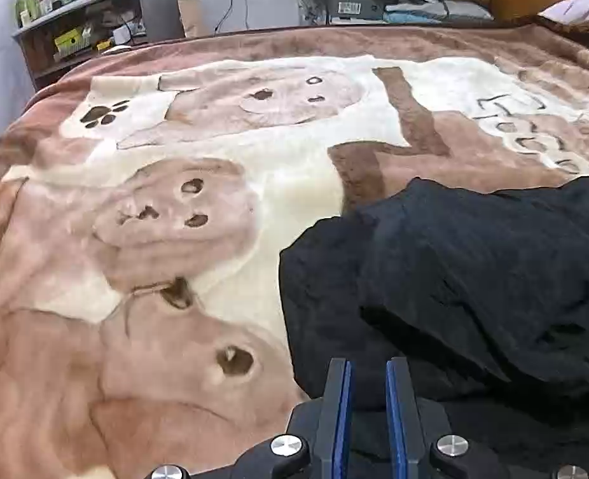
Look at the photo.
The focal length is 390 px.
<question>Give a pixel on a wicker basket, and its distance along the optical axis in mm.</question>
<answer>No wicker basket in this image</answer>
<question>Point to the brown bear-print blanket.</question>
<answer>(135, 229)</answer>
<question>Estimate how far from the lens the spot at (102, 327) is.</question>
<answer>389 millimeters</answer>
